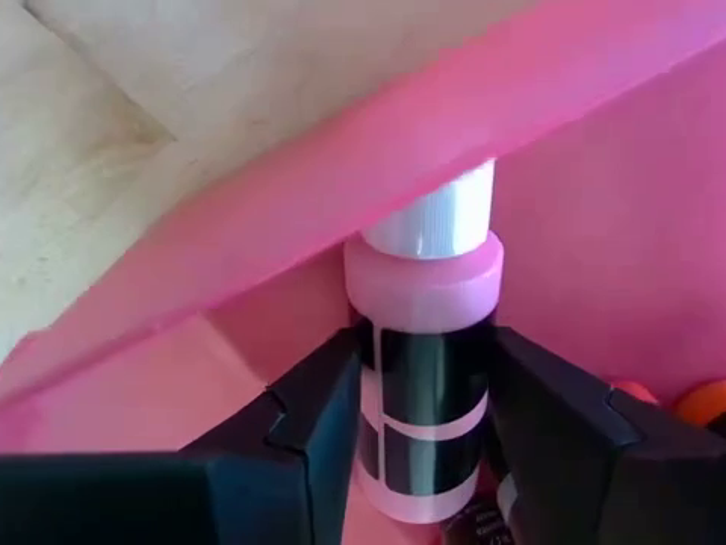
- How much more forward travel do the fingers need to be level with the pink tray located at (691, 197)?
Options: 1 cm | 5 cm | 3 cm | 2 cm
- 3 cm
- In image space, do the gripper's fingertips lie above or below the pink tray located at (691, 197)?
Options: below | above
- below
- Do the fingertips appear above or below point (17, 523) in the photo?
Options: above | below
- above
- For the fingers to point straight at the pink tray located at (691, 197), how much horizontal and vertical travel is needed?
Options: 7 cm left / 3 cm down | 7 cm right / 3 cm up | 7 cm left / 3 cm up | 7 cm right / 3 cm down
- 7 cm right / 3 cm up
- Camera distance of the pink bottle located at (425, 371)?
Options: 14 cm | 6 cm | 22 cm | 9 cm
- 9 cm
